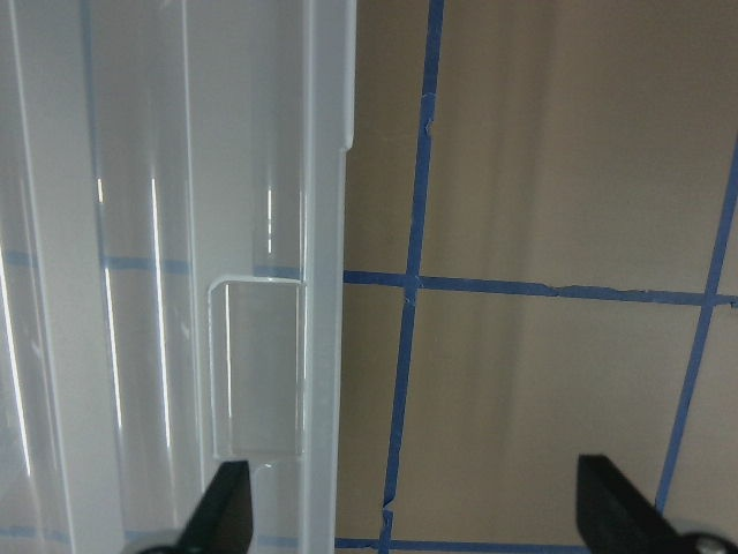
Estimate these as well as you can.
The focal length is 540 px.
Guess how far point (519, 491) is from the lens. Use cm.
46.2 centimeters.
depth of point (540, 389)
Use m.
The camera is 0.439 meters from point (540, 389).
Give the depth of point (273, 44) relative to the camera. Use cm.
Roughly 36.6 centimeters from the viewpoint.
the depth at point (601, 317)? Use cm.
The depth is 42.5 centimeters.
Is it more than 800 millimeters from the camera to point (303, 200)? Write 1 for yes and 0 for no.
0
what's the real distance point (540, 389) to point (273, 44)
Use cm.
About 33.2 centimeters.
